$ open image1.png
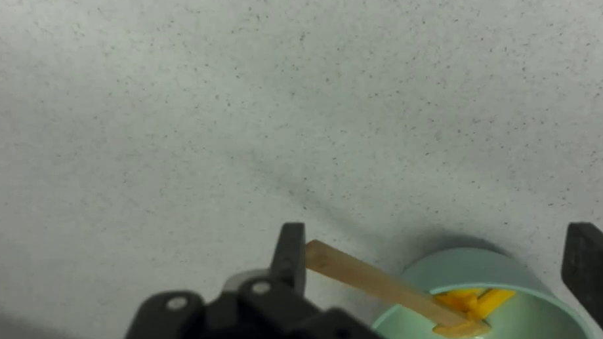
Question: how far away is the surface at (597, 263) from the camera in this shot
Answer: 13.1 cm.

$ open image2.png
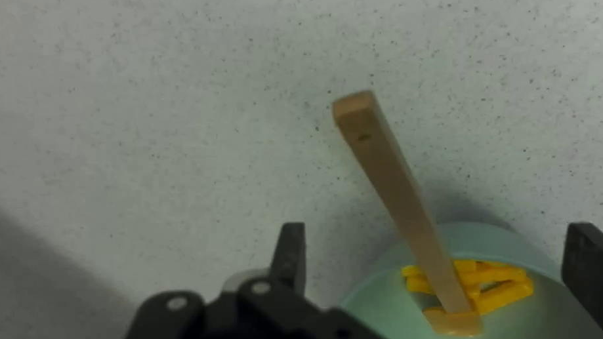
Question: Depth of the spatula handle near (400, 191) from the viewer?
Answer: 16.9 cm.

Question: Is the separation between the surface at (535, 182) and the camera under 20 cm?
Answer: No.

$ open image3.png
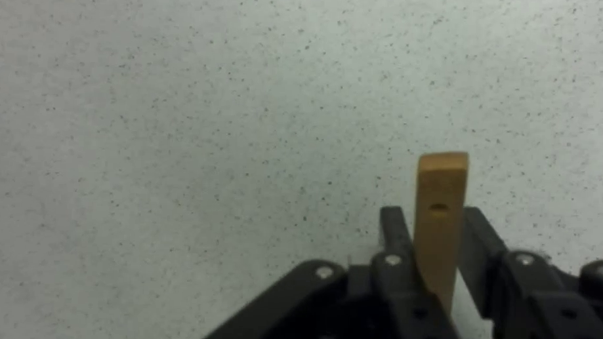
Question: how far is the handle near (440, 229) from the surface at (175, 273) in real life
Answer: 24.2 cm.

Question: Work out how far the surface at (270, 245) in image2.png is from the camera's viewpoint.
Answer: 38.2 cm.

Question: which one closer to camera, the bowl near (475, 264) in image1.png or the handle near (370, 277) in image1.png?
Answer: The handle.

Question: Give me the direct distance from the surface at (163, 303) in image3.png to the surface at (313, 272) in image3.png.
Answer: 24.5 cm.

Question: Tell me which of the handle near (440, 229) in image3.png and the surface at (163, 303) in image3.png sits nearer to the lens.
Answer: The handle near (440, 229) in image3.png.

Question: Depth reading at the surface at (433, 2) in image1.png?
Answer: 29.3 cm.

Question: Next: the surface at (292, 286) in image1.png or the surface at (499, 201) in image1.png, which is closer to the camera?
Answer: The surface at (292, 286) in image1.png.

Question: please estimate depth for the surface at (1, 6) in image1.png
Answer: 33.9 cm.

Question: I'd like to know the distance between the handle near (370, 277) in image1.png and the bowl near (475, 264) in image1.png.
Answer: 12.3 cm.

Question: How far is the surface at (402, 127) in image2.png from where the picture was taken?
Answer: 30.5 cm.

